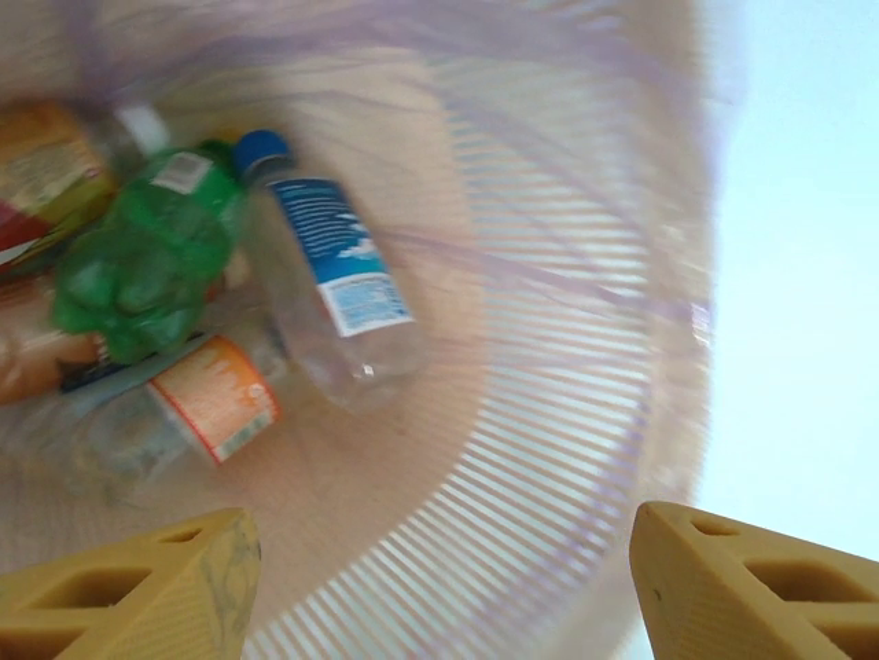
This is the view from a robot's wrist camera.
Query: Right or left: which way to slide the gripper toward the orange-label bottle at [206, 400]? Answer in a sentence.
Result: In this image, the orange-label bottle at [206, 400] sits on the gripper's left.
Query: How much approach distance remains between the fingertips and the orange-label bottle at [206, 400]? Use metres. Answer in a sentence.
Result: In the gripper's forward direction, the gap from the tips to the orange-label bottle at [206, 400] measures 0.151 m.
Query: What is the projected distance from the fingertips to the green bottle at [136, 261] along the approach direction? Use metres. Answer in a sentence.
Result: In the pointing direction, the distance still to close between the jaws and the green bottle at [136, 261] is 0.155 m.
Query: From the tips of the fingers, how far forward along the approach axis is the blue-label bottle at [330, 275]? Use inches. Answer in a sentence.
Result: To be level with the blue-label bottle at [330, 275], the gripper must still advance 6.7 in.
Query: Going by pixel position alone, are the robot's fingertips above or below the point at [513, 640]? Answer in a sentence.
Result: The robot's fingertips appear above the point at [513, 640] in the image.
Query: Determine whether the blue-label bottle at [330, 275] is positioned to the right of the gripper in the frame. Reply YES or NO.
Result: NO
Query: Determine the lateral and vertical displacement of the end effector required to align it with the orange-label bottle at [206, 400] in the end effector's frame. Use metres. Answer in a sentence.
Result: The sideways and vertical offset from the gripper's axis to the orange-label bottle at [206, 400] is 0.114 m left and 0.071 m down.
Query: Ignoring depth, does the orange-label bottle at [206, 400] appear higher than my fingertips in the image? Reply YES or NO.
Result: YES.
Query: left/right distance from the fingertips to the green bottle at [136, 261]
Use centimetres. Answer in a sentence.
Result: Relative to the jaws, the side-to-side position of the green bottle at [136, 261] is 13.4 cm left.
